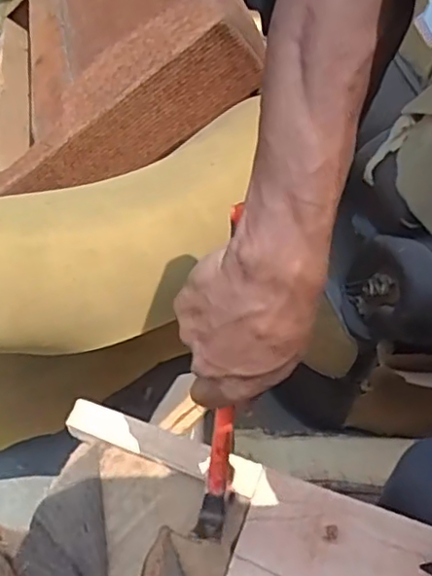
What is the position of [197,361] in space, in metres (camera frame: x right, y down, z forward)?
(-0.014, 0.047, 0.412)

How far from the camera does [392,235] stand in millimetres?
995

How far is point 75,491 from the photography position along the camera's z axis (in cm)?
53.3

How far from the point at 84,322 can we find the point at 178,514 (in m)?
0.26

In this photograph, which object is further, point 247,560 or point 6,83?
point 6,83

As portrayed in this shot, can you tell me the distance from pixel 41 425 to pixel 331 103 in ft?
3.06

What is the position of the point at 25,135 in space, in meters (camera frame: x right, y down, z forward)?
(-0.433, -0.346, 1.297)

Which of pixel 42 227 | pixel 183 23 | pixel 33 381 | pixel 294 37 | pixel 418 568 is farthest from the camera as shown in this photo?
pixel 33 381

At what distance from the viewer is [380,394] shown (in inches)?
53.88

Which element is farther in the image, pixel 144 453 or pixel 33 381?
pixel 33 381

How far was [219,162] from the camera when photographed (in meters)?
0.87

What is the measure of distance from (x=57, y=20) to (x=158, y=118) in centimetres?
49.8

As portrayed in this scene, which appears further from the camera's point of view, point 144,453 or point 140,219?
point 140,219

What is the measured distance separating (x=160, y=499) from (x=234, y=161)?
0.49 meters

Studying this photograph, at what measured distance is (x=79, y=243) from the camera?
2.305ft

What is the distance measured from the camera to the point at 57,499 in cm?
53.1

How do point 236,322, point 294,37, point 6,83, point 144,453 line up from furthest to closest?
point 6,83 → point 144,453 → point 236,322 → point 294,37

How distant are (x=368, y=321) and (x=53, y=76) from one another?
79.0 centimetres

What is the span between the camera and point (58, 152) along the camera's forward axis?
102.7 centimetres

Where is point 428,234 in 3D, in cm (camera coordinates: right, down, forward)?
(33.3, -9.1, 99.0)

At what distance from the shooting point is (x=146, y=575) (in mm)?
498

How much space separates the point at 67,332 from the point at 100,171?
0.47 meters

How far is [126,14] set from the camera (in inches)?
44.64
